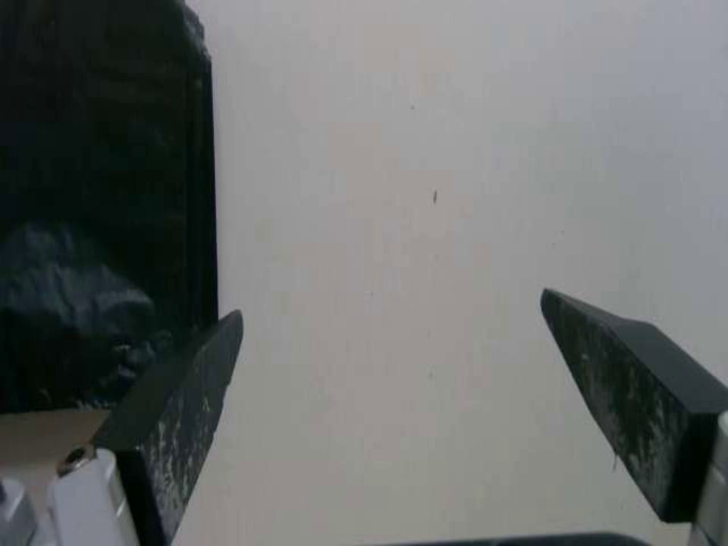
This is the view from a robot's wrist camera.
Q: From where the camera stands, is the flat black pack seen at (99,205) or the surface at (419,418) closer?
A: The flat black pack seen at (99,205)
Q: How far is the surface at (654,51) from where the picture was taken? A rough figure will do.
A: 56 cm
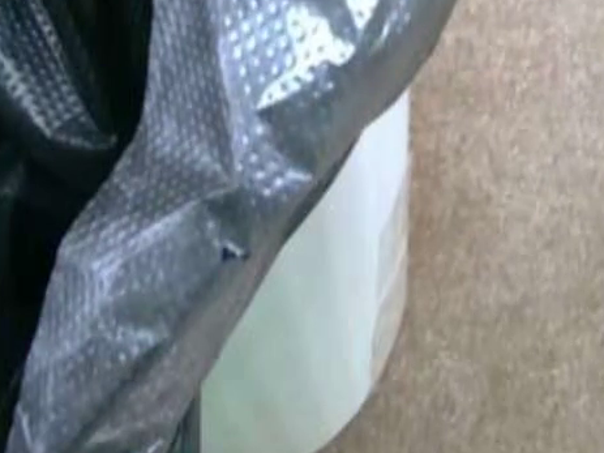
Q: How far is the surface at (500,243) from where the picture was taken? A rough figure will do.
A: 45 cm
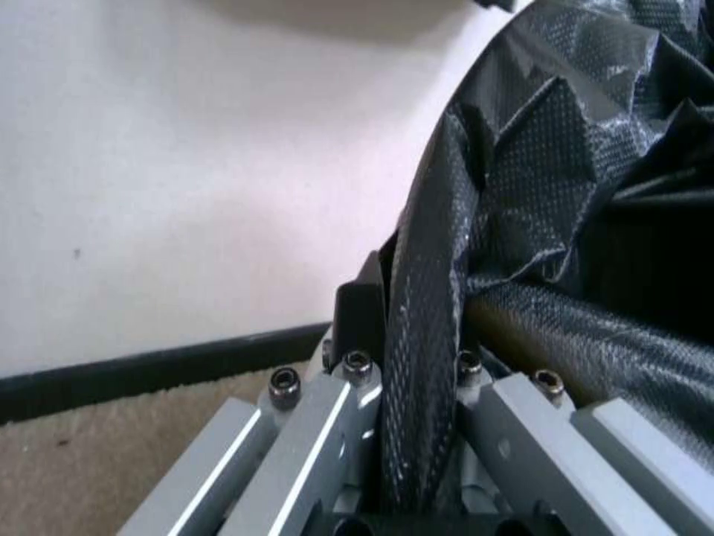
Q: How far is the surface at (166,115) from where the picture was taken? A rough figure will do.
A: 31 cm
